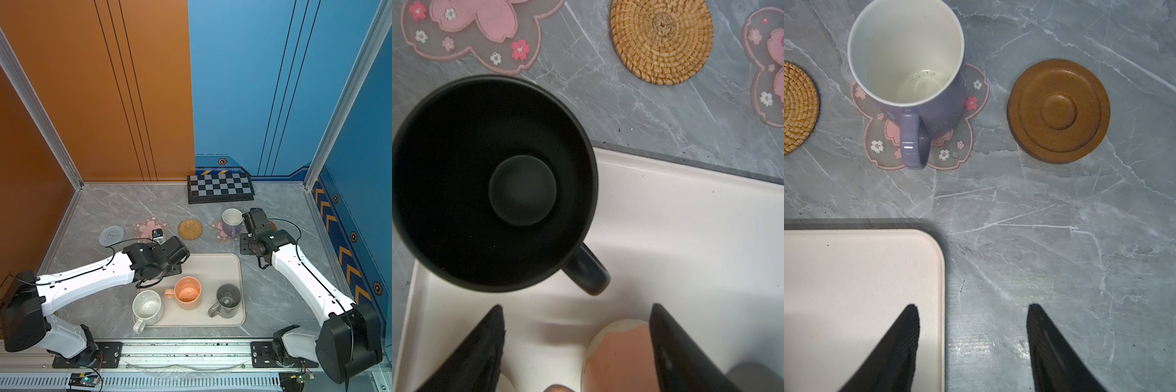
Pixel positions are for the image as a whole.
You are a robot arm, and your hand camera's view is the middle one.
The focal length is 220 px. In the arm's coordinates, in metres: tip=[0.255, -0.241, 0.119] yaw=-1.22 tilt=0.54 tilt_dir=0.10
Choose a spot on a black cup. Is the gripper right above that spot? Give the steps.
Black cup: at (491, 183)
Where the gripper would land: (558, 259)
Gap right in the picture ≈ -0.055 m
Gap up in the picture ≈ 0.062 m
Picture right, in the arm's axes = (cos(yaw), sin(yaw)) = (cos(-1.22), sin(-1.22)) = (0.344, -0.939)
Picture up, in the arm's axes = (-sin(yaw), cos(yaw)) = (0.939, 0.344)
Move = gap right × picture right + gap up × picture up = -0.055 × (0.344, -0.939) + 0.062 × (0.939, 0.344) = (0.039, 0.073) m
Goal = tip + move = (0.255, -0.241) + (0.039, 0.073) = (0.294, -0.168) m
Distance to move = √(0.039² + 0.073²) = 0.083 m
Lined up (within 0.02 m)? 0.083 ≥ 0.02, so no
